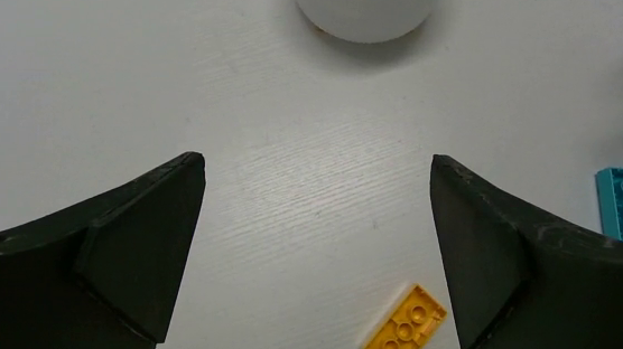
Operator: How big is the gap between the gripper tips and the orange-yellow lego seen at (402, 335)? Measure in inches. Number only.
Robot: 9.6
